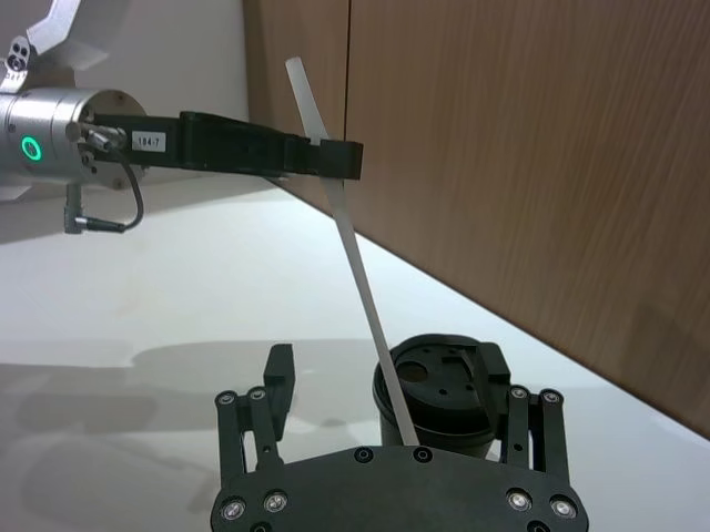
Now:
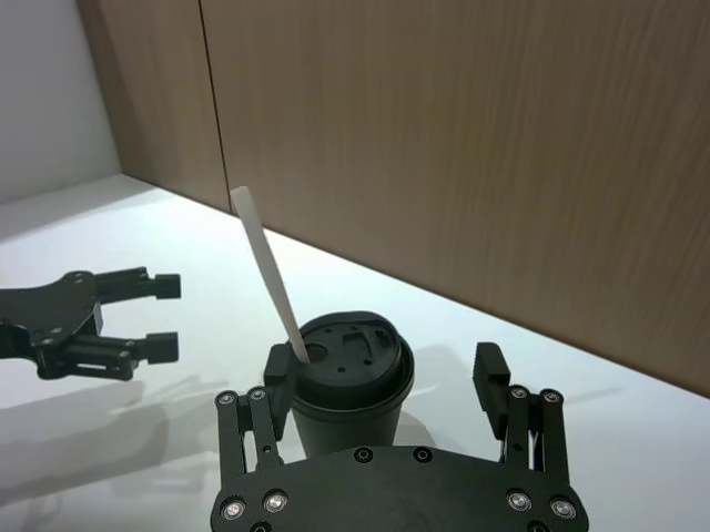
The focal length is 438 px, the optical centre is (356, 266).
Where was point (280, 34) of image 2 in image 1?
[420, 57]
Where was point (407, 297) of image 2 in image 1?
[506, 333]
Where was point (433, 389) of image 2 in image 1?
hidden
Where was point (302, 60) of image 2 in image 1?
[438, 83]
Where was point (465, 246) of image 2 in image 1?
[579, 291]
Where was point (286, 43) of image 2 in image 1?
[426, 66]
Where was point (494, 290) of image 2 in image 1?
[605, 344]
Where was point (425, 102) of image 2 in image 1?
[561, 136]
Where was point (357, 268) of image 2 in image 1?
[457, 294]
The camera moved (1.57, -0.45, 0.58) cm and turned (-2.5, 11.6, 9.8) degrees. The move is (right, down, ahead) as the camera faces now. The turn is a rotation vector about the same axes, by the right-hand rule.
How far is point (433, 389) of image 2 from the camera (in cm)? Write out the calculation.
Same point in image 1: hidden, so can't triangulate
Estimated depth ~ 39.4 cm
